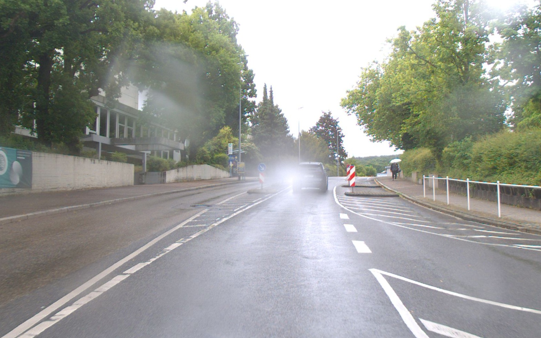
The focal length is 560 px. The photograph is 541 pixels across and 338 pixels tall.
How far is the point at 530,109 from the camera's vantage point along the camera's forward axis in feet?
74.1

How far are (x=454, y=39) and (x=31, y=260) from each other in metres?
27.0

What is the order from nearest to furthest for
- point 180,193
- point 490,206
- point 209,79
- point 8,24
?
1. point 8,24
2. point 490,206
3. point 180,193
4. point 209,79

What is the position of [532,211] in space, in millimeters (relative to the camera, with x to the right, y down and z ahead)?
(7835, 1210, 16710)

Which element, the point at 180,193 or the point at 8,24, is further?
the point at 180,193

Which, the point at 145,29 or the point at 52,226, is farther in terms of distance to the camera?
the point at 145,29

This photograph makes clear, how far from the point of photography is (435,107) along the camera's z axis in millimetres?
28123

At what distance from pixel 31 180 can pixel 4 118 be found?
110 inches

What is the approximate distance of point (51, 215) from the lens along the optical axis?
579 inches

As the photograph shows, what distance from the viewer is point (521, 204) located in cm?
1798

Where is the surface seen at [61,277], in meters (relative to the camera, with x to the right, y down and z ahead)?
(-2.73, 1.35, 7.24)

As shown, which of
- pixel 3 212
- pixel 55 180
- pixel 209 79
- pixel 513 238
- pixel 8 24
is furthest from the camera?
pixel 209 79

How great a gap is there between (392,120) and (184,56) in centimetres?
3323

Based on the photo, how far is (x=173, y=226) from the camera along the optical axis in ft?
44.0

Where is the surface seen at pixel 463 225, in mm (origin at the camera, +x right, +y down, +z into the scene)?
(5062, 1404, 14686)

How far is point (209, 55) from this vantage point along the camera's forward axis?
4436cm

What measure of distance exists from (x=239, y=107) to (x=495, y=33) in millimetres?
30692

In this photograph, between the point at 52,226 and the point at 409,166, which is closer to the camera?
the point at 52,226

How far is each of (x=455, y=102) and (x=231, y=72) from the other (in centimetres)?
1923

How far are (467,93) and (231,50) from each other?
68.5 ft

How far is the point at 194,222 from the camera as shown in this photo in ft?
46.5

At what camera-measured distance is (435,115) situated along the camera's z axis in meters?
28.3

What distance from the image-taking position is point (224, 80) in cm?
4300
